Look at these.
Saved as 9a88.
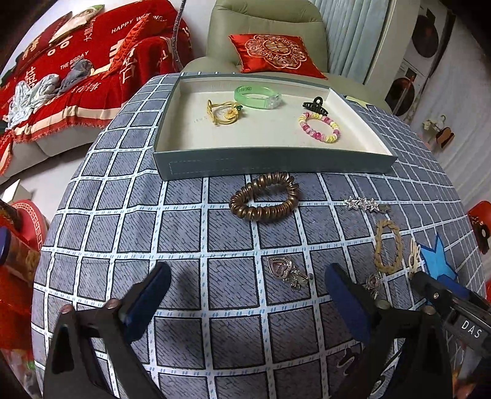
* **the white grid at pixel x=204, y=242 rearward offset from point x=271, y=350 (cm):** 3.7
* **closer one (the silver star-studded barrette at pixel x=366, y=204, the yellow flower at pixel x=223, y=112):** silver star-studded barrette
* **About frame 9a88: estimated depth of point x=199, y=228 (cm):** 14.3
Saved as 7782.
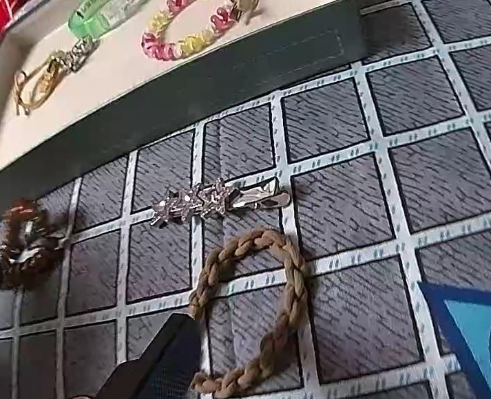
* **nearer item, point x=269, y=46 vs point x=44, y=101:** point x=269, y=46
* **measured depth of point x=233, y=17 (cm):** 22.2
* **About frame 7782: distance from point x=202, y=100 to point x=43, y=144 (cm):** 8.4
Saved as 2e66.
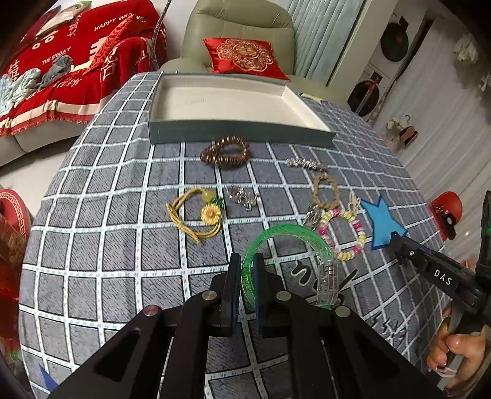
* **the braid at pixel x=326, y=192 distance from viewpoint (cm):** 23.5
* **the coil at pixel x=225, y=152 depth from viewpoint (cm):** 22.7
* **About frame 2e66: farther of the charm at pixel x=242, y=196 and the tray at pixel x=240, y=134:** tray
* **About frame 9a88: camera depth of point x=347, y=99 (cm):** 37.5
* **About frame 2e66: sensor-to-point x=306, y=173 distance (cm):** 24.5
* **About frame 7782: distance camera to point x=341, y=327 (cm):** 13.1
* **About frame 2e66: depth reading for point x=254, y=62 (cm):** 75.0
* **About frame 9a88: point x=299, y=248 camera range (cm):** 14.3
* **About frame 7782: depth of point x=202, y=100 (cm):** 19.1
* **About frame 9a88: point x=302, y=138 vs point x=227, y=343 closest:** point x=227, y=343
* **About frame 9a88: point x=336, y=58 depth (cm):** 86.8
